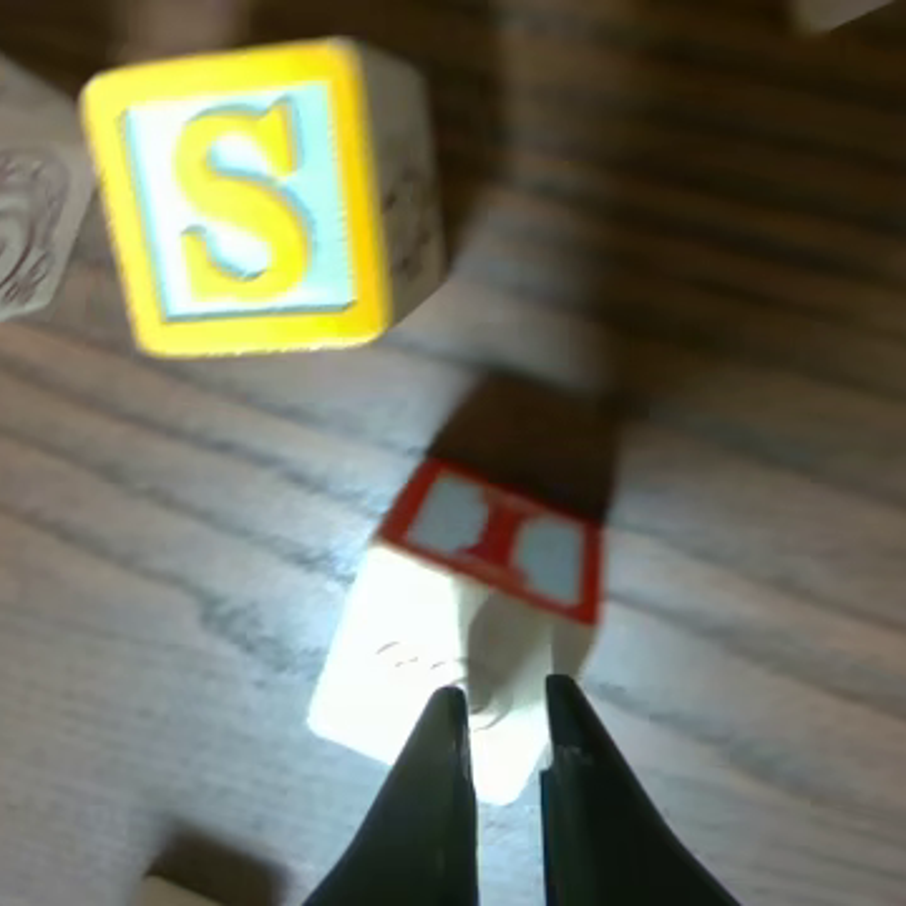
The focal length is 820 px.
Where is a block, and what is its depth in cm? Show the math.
Pixel: (262, 147)
Edge pixels: (246, 51), (286, 351)
Span in the image = √((286 − 246)² + (351 − 51)²) = 303 px
True span ≈ 3.0 cm
Depth = focal length × true span ÷ span in the image = 820 × 3.0 ÷ 303 = 8.1 cm
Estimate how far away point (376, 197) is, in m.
0.083
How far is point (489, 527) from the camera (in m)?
0.111
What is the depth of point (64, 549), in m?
0.141
